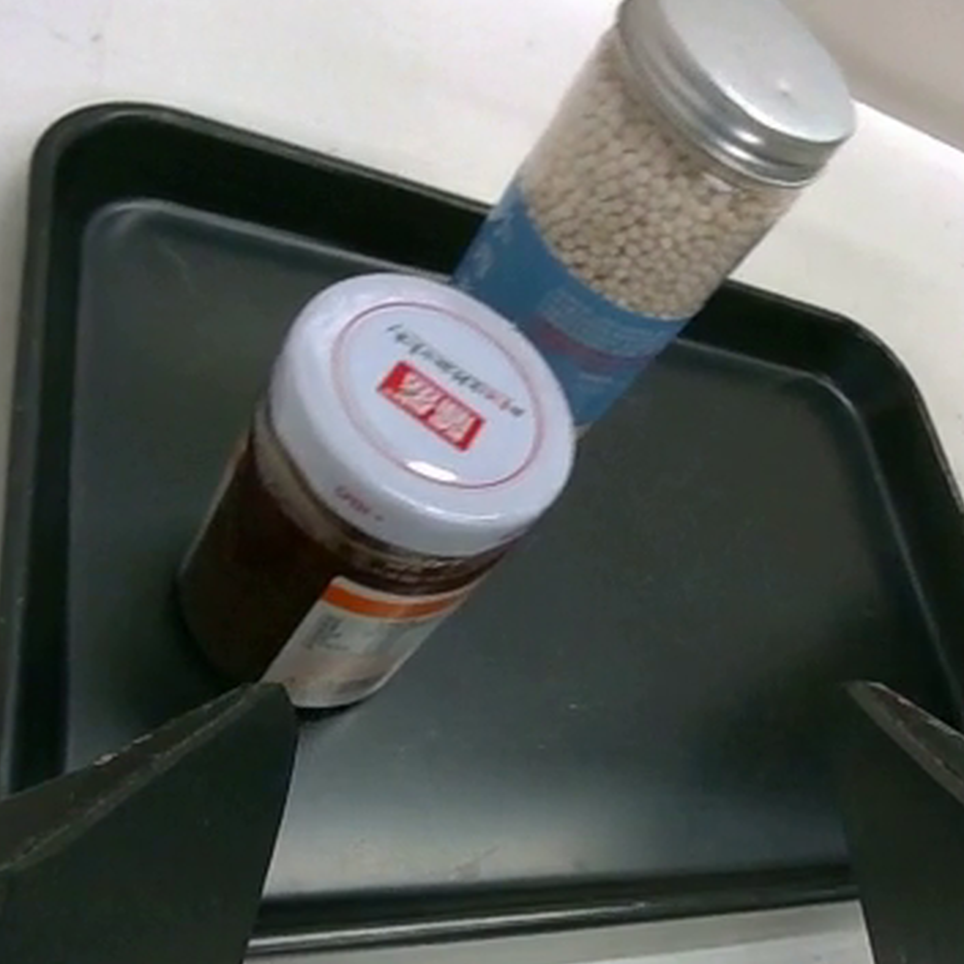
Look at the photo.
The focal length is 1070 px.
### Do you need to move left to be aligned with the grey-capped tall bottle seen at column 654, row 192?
No

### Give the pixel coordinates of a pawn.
There isn't a pawn in this view.

